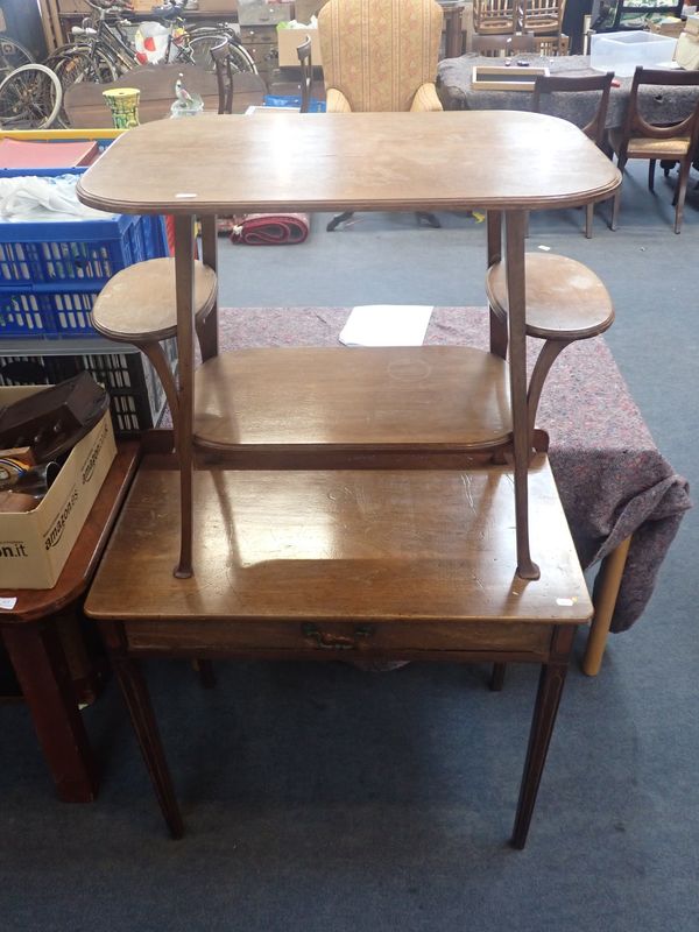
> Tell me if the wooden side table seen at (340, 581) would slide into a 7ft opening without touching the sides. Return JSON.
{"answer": true}
